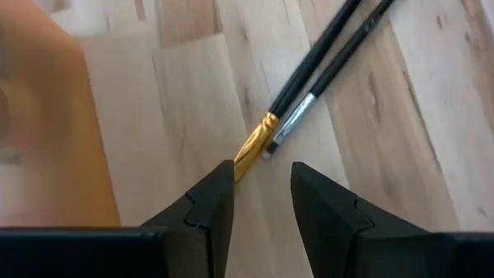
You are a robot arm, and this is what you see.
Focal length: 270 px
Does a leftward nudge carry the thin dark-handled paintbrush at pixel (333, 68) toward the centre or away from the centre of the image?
toward the centre
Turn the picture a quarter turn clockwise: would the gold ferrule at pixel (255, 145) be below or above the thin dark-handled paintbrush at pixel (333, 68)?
above
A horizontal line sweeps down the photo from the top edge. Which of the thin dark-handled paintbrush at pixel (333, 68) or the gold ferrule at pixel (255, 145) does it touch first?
the thin dark-handled paintbrush
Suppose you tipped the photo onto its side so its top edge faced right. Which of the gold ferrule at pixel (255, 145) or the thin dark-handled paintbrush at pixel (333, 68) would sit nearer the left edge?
the gold ferrule
